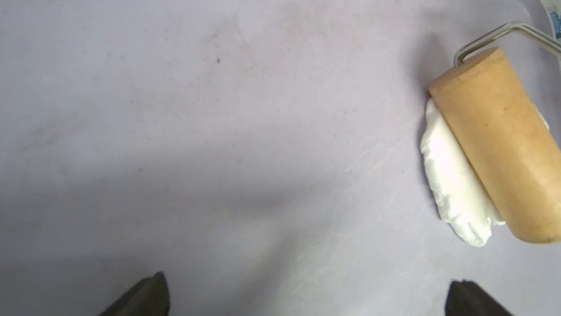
Query: To grab the dough at 464,204, do I steer left or right?
Result: Right.
Query: Would moving the gripper 4 cm in its pointing direction leave it still before the tan wooden roller at 479,94?
Result: Yes.
Query: I want to point straight at the tan wooden roller at 479,94. In my camera view, up or down?
Result: Up.
Query: Where is the tan wooden roller at 479,94 left-right relative to the gripper fingers, and how far?
Result: Right: 8.7 cm.
